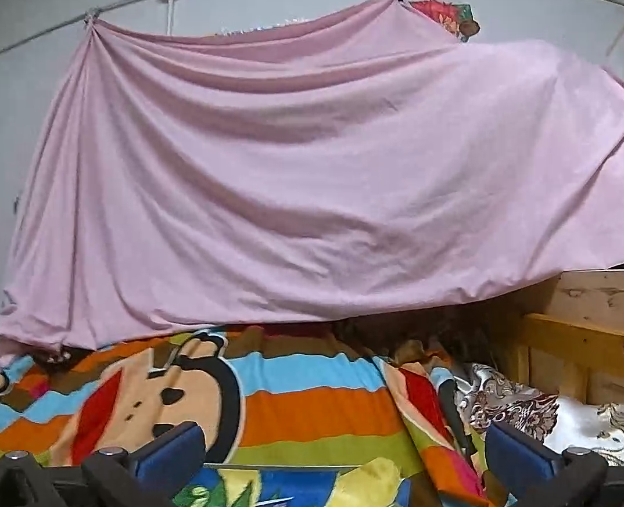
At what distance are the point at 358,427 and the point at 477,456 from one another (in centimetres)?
16.7

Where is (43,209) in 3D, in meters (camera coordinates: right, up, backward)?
(-0.679, 0.135, -0.951)

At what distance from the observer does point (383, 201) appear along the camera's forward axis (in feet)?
2.34

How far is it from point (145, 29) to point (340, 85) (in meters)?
0.79

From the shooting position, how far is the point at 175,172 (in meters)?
0.92

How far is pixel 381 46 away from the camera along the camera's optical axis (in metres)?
1.10

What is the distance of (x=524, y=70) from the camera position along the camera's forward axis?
67.5 cm

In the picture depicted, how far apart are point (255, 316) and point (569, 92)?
706 millimetres

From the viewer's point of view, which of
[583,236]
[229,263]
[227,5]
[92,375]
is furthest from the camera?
[227,5]

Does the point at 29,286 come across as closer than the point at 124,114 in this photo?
Yes

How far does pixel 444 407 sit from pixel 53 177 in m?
1.05

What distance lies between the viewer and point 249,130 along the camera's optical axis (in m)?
0.86

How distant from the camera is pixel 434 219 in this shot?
2.233ft

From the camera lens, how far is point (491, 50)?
2.339 ft

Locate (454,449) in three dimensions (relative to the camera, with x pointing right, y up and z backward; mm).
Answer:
(162, -221, -441)

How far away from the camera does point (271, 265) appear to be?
0.78 m

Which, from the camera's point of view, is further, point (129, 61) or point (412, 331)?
point (129, 61)

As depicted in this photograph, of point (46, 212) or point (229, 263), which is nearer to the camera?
point (229, 263)

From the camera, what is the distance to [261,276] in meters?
0.78

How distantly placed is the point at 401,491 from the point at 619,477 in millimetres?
384

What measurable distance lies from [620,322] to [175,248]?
0.81 metres

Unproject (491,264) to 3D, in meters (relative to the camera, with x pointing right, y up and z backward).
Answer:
(0.284, -0.012, -0.654)

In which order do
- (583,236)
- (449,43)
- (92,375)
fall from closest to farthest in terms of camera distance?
(583,236)
(92,375)
(449,43)
